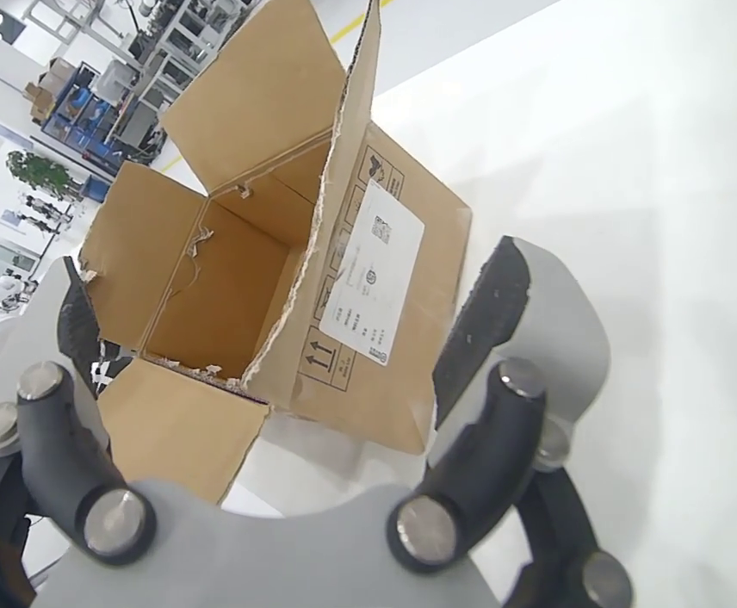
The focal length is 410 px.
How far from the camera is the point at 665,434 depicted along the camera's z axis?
0.274 m

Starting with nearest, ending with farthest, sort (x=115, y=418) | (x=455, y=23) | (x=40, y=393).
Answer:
(x=40, y=393) → (x=115, y=418) → (x=455, y=23)

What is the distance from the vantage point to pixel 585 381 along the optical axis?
0.089 meters

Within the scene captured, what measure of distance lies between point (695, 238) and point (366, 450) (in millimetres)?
301

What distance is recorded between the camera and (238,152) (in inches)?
17.36

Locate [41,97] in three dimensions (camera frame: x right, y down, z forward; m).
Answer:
(-4.136, -2.585, 4.219)

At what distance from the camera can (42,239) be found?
539.8cm

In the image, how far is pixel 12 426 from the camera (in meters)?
0.069

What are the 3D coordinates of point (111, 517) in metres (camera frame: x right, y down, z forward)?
(-0.035, 0.030, 0.054)

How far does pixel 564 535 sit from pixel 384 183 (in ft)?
0.921

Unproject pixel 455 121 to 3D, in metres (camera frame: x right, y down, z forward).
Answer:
(0.102, -0.213, 0.485)

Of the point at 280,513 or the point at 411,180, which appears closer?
the point at 411,180

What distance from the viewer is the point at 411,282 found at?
0.354 meters

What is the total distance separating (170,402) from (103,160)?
19.880 feet

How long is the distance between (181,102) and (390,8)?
2.147 m

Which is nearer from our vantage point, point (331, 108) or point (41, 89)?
point (331, 108)

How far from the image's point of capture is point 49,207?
5234mm

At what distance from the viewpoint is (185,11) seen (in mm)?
4090

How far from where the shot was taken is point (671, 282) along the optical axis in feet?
0.972

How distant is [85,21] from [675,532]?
256.44 inches

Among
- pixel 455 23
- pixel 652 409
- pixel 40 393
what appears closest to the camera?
pixel 40 393

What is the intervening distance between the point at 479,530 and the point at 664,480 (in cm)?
25.4
